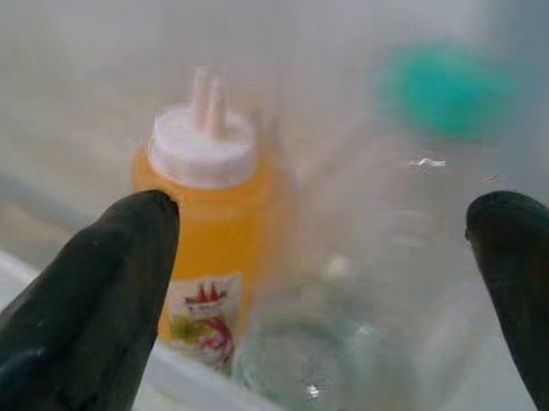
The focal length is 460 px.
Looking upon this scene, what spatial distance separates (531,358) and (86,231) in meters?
0.084

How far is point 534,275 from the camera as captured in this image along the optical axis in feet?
0.241

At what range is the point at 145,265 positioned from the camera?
7.9 centimetres

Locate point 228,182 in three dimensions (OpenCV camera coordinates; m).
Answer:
(-0.015, -0.007, 0.150)

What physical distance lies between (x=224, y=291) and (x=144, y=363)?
9.0 cm

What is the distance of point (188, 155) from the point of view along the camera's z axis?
0.144 m

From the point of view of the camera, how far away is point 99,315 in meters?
0.063

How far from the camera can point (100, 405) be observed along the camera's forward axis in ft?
0.216

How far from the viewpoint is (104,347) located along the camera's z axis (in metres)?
0.065

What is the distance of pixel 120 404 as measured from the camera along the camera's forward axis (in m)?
0.071

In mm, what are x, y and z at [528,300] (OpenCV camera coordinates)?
(45, 17, 80)

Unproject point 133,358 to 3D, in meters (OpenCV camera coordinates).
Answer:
(-0.022, 0.024, 0.075)

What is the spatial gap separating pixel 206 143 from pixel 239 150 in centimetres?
1.1

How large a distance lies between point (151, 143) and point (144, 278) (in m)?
0.086

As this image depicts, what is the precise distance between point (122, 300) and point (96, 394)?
0.013 m

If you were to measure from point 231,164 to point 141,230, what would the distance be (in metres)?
0.070

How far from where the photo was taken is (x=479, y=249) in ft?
0.305

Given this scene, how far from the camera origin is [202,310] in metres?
0.174
